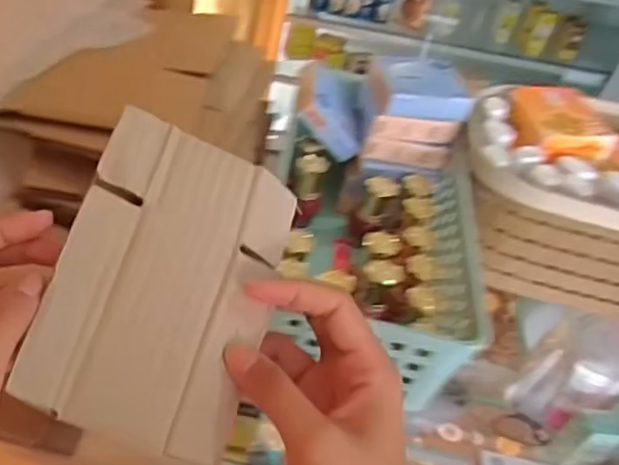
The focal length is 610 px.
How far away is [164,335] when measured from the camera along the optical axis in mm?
257

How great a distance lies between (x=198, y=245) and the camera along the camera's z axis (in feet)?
0.898

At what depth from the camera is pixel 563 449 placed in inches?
25.91

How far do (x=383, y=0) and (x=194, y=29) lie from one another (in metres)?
1.373

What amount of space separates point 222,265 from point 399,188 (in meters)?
0.257

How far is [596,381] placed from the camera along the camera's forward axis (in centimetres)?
66.2

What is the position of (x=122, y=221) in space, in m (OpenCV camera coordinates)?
(-0.085, -0.004, 0.259)

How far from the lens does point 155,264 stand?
0.859 feet

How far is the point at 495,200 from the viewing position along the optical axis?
18.93 inches

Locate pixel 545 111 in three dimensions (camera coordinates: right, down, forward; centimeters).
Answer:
(17.2, -9.0, 54.1)

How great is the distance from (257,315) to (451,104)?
288 mm

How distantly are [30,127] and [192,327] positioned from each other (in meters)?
0.227

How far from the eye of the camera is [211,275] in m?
0.273

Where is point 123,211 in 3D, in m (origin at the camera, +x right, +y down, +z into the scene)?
(-0.084, -0.009, 0.261)

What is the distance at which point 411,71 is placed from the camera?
52.7 centimetres

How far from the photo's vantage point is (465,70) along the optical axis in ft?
6.438
